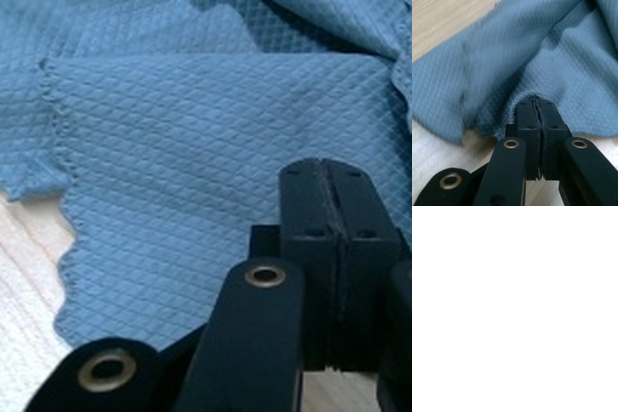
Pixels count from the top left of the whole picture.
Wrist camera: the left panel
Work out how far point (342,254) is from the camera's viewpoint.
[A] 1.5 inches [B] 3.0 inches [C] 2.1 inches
B
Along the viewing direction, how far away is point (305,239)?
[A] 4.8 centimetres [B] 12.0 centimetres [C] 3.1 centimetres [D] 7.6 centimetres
D
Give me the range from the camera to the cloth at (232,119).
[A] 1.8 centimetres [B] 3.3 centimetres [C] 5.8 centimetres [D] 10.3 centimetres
D
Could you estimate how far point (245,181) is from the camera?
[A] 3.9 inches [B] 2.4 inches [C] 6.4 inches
A
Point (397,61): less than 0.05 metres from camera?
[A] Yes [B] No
B
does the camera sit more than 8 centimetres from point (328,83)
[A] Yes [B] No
A
